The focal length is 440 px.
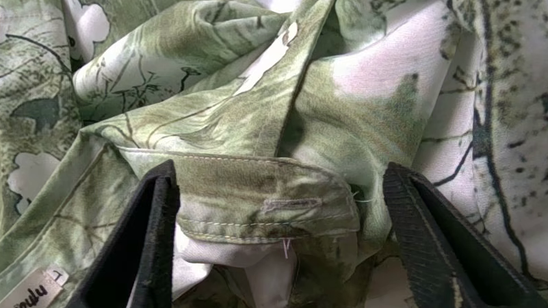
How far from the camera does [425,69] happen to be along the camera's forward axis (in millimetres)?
125

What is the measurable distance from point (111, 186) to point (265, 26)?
0.322 feet

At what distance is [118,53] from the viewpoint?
20.9 cm

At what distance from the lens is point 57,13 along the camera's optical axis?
25.7 cm

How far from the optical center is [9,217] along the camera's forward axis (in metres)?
0.19

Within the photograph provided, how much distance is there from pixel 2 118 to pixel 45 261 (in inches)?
3.35

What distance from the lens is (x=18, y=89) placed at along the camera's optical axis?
0.745ft

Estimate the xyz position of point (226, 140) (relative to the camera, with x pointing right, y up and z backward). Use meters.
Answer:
(-0.016, 0.004, -0.149)

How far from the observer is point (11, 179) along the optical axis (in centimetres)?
20.3

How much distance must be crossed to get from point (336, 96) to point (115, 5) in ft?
0.53

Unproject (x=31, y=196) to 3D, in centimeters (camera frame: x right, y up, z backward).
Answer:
(-11.5, -2.0, -20.1)

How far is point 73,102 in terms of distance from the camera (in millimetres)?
232

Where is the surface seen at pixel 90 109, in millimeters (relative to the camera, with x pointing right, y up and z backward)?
(-99, 24, -235)

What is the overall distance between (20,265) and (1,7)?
162mm

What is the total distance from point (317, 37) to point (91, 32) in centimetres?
16.4

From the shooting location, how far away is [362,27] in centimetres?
14.1

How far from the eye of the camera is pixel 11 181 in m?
0.20
